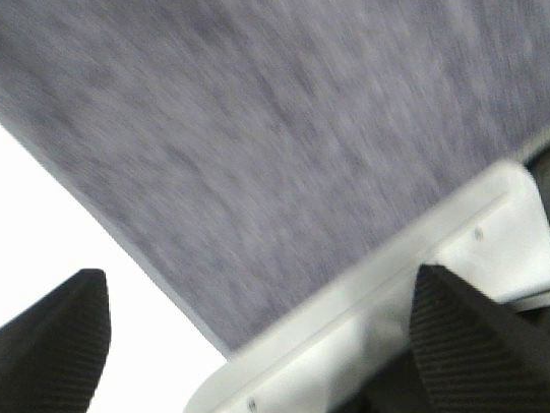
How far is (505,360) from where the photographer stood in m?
0.085

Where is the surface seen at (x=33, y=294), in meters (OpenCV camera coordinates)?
(-0.107, 0.039, 0.223)

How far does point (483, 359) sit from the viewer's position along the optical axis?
0.092m

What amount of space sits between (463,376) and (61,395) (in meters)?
0.075

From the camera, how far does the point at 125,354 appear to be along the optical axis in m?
0.249

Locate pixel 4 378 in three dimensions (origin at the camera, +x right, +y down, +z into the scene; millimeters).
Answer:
(-39, 25, 74)

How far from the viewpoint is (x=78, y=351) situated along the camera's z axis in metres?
0.102

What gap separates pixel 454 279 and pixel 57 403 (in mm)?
83

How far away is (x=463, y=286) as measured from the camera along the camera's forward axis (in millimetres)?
107

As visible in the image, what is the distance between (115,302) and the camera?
238mm

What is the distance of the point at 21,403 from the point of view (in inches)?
3.12

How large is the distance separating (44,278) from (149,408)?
9.0 centimetres

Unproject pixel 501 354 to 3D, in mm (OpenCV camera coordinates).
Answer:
(37, 24, 86)

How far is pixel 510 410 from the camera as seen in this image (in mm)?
83

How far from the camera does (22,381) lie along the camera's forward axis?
7.9 cm
